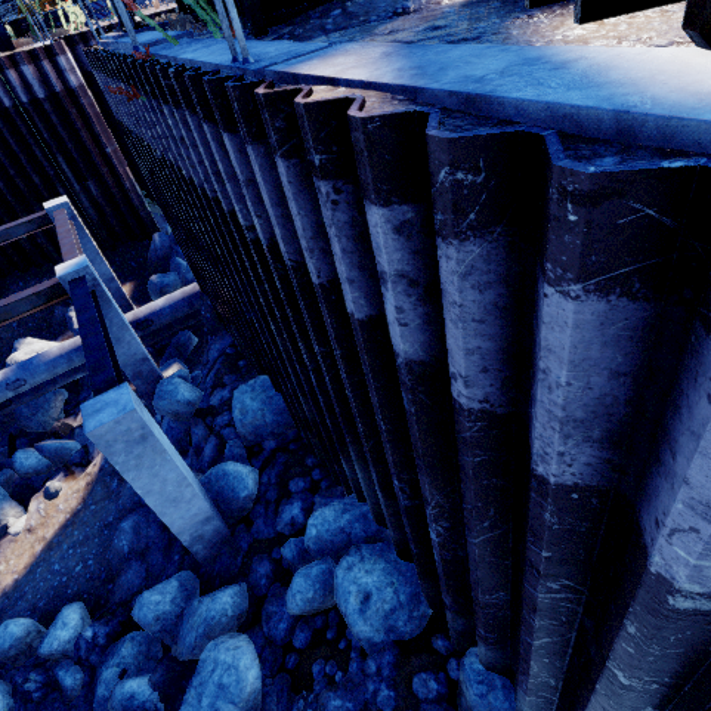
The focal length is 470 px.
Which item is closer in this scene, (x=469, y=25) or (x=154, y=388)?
(x=469, y=25)

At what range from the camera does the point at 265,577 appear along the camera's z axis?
7.19m

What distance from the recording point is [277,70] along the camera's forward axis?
2826mm

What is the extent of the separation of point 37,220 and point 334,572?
1273cm

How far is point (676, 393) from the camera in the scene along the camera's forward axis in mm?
1298

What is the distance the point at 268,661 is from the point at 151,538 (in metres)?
3.77

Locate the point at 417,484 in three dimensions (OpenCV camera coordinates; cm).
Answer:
(53, 108, 400)

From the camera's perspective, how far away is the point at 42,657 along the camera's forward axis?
303 inches

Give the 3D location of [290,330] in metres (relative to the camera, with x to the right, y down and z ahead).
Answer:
(-0.70, -0.27, 5.12)

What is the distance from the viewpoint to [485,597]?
357 centimetres

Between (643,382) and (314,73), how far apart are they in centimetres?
224

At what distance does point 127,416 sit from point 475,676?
15.6 ft

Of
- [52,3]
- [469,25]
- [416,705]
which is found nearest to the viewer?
[469,25]

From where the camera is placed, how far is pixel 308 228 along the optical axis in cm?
297

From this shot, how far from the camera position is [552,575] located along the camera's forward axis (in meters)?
2.37

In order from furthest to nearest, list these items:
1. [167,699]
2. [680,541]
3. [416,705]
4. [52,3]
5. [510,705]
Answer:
1. [52,3]
2. [167,699]
3. [416,705]
4. [510,705]
5. [680,541]

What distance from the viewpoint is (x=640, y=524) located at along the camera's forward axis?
165 centimetres

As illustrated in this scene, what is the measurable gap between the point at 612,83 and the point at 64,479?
44.4 feet

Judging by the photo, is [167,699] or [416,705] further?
[167,699]

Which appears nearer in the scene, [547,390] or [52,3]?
[547,390]

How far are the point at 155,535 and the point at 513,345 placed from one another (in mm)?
9053

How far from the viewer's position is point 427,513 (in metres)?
3.71

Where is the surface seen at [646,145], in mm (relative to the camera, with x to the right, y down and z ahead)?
(785, -565, 1251)
